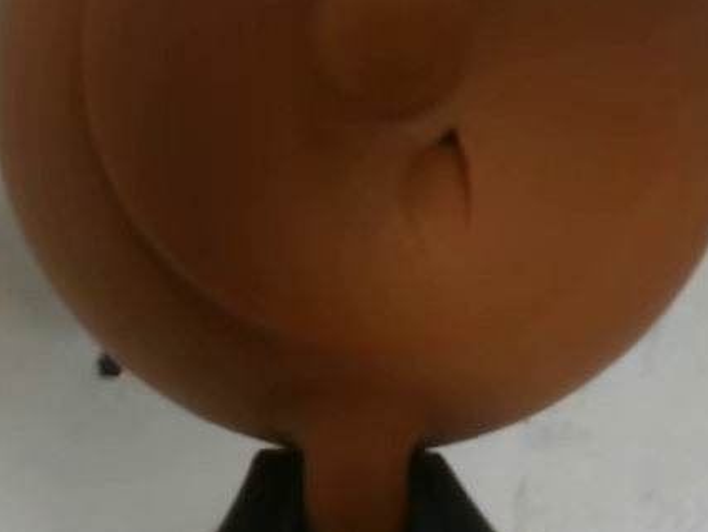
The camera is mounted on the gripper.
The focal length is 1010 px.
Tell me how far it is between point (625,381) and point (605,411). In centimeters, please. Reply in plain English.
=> Taking depth into account, point (625,381) and point (605,411) are 0.9 cm apart.
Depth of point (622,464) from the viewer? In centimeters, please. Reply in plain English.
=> In this image, the depth of point (622,464) is roughly 25.0 cm.
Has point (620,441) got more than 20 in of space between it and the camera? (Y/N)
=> N
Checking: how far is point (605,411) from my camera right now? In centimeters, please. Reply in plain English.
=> The z-distance from the camera to point (605,411) is 25.1 cm.
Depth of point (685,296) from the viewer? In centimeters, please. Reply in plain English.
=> From the viewpoint of this photo, point (685,296) is 24.2 cm away.
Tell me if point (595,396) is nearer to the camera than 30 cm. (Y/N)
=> Y
